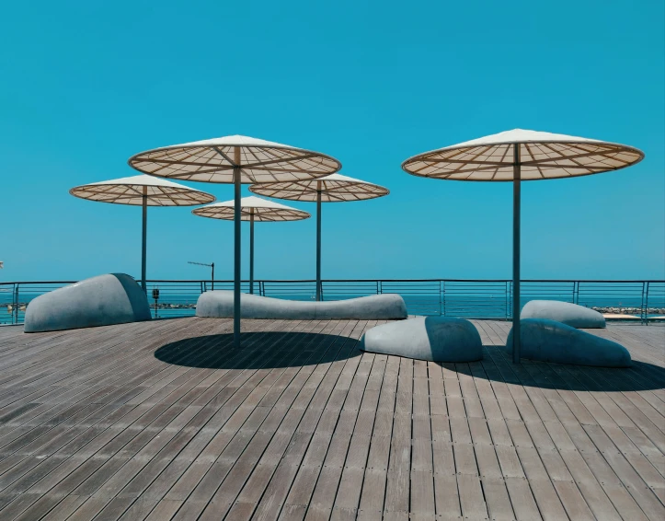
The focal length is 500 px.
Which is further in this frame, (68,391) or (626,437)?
(68,391)

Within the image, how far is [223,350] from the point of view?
6281mm

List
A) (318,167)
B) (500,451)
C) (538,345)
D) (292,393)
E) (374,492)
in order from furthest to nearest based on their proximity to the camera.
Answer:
(318,167)
(538,345)
(292,393)
(500,451)
(374,492)

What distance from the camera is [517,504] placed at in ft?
8.45

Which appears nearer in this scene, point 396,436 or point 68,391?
point 396,436

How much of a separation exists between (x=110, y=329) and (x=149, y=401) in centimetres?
416

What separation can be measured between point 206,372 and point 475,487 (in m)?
3.22

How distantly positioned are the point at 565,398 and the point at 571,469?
1.52 meters

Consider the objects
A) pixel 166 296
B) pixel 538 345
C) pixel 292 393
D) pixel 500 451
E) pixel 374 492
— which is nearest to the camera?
pixel 374 492

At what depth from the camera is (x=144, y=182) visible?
9.09 meters

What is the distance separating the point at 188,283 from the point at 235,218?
6370 millimetres

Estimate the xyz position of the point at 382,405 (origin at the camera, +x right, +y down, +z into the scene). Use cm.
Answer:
(41, 120, 413)

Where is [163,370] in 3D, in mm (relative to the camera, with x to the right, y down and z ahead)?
(-1796, 1166, 5285)

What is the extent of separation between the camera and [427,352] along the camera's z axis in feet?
18.6

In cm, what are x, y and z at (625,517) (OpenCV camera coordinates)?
(145, 127, 246)

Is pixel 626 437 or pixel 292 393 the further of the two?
pixel 292 393

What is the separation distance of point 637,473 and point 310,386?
2632mm

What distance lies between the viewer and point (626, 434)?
11.7 ft

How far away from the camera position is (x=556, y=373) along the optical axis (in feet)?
17.2

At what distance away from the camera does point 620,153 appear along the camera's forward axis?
540 centimetres

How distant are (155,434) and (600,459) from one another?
2957mm

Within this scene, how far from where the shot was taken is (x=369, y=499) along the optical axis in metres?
2.63

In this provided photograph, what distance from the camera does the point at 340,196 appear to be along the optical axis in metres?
11.1
